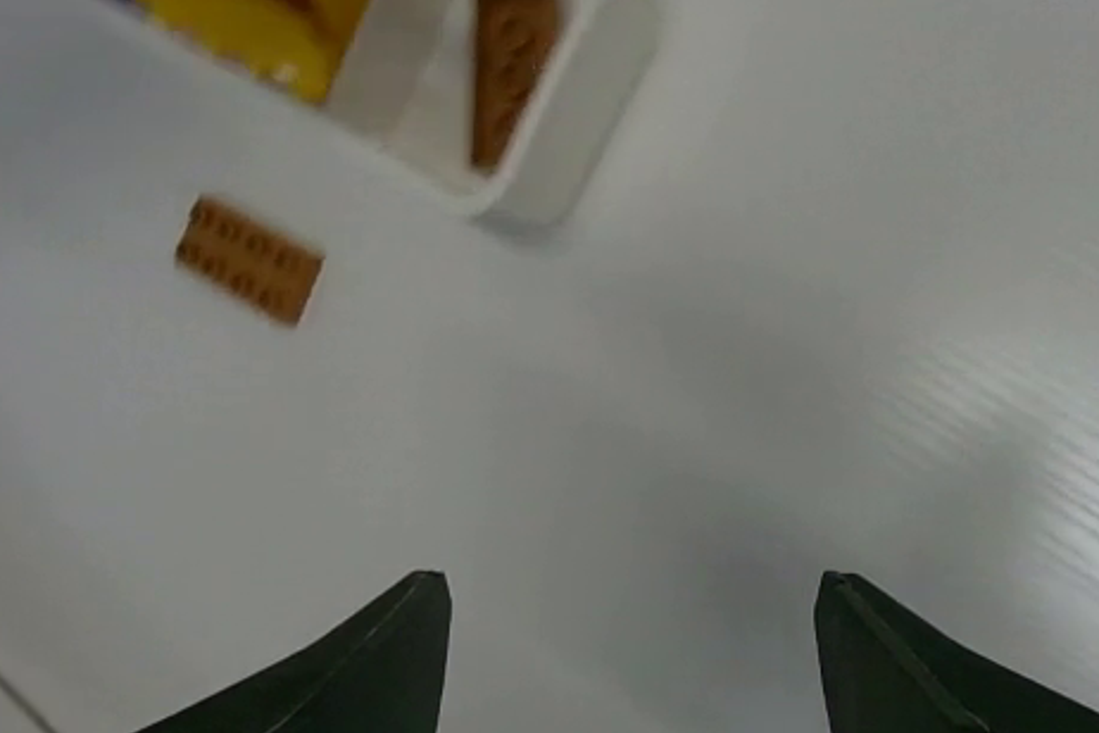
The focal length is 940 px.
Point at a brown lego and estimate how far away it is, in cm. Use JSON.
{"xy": [253, 260], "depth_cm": 37.5}
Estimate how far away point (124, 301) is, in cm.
40.4
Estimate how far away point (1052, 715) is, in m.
0.089
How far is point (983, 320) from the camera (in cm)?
28.8
